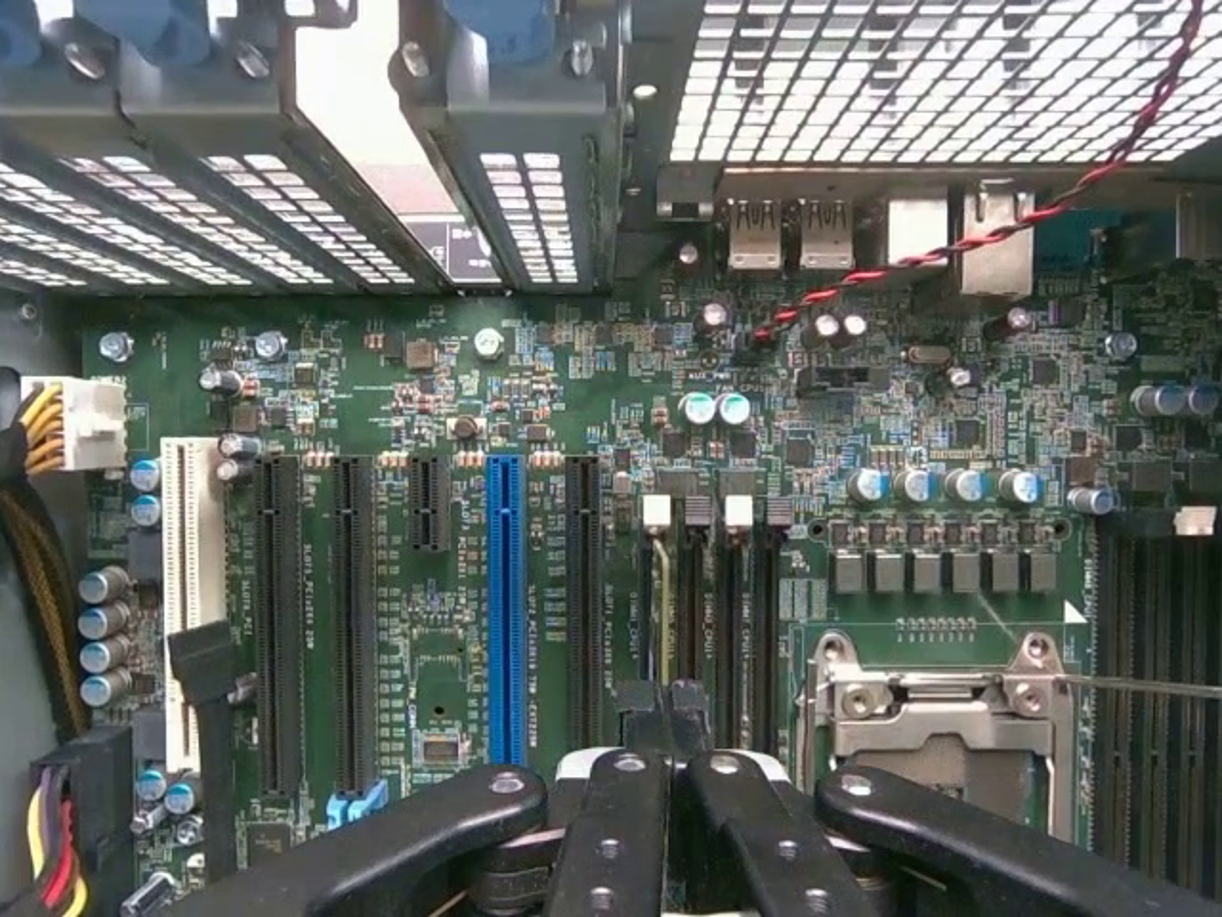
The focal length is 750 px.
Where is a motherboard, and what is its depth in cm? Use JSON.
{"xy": [472, 514], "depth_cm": 20.3}
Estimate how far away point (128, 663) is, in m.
0.202
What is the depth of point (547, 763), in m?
0.204
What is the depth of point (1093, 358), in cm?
20.3
